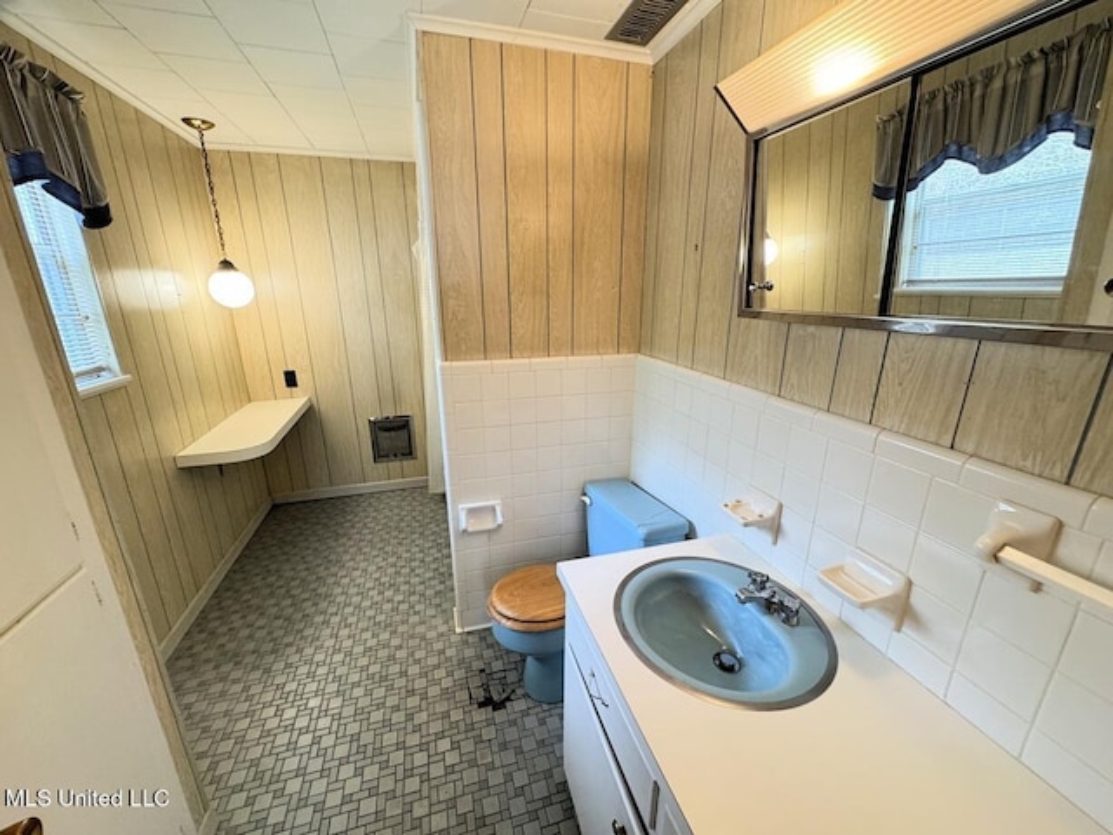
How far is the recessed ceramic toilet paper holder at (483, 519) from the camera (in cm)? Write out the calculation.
Edge pixels: (457, 516), (503, 516)
Actual size ≈ 19.6 cm
Size in pixels = 503 − 457 = 46 px
Focal length ≈ 440 px
Depth = focal length × actual size ÷ size in pixels = 440 × 19.6 ÷ 46 = 187.5 cm
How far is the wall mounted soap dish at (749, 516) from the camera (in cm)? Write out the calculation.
Edge pixels: (722, 503), (779, 533)
Actual size ≈ 17.4 cm
Size in pixels = √((779 − 722)² + (533 − 503)²) = 64 px
Depth = focal length × actual size ÷ size in pixels = 440 × 17.4 ÷ 64 = 119.6 cm
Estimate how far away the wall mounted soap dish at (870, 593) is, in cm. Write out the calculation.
Edge pixels: (819, 570), (904, 620)
Actual size ≈ 20.3 cm
Size in pixels = √((904 − 819)² + (620 − 570)²) = 99 px
Depth = focal length × actual size ÷ size in pixels = 440 × 20.3 ÷ 99 = 90.2 cm
